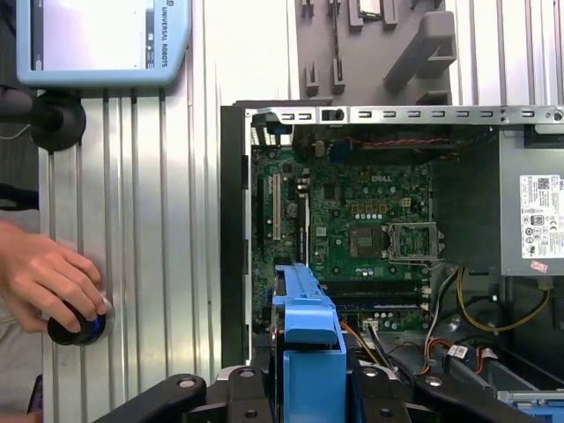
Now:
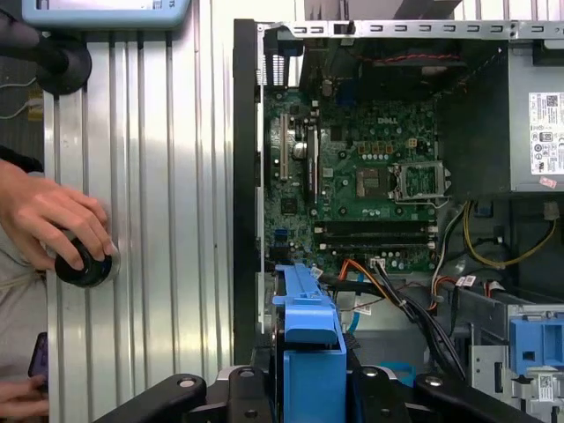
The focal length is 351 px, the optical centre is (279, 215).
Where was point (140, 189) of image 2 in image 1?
[134, 244]
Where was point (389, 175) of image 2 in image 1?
[382, 234]
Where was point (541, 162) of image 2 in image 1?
[532, 246]
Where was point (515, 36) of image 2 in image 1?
[506, 121]
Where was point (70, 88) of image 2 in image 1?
[65, 144]
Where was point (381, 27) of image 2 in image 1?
[369, 113]
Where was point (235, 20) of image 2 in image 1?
[223, 106]
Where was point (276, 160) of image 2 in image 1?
[268, 220]
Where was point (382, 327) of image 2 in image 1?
hidden
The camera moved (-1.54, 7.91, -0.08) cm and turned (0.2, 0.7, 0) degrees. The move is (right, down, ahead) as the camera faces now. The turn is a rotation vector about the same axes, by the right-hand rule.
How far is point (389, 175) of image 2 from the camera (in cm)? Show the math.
In image 1: (382, 234)
Lens distortion: small
With the camera's turn undone = (382, 234) rotated by (-0.2, -0.7, 0) degrees = (377, 235)
Shift in y = 235 − 175 = 60 px
Pixels from centre = 235 − 215 = 20 px
Depth = (focal length × move down − pixels from centre × move ahead) ÷ shift = (351 × 7.91 − 20 × (-0.08)) ÷ 60 = (2776.41 − (-1.6)) ÷ 60 = 2778.01 ÷ 60 = 46.3 cm
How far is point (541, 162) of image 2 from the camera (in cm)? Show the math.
In image 1: (532, 246)
Lens distortion: small
With the camera's turn undone = (532, 246) rotated by (-0.2, -0.7, 0) degrees = (526, 247)
Shift in y = 247 − 162 = 85 px
Pixels from centre = 247 − 215 = 32 px
Depth = (focal length × move down − pixels from centre × move ahead) ÷ shift = (351 × 7.91 − 32 × (-0.08)) ÷ 85 = (2776.41 − (-2.56)) ÷ 85 = 2778.97 ÷ 85 = 32.7 cm
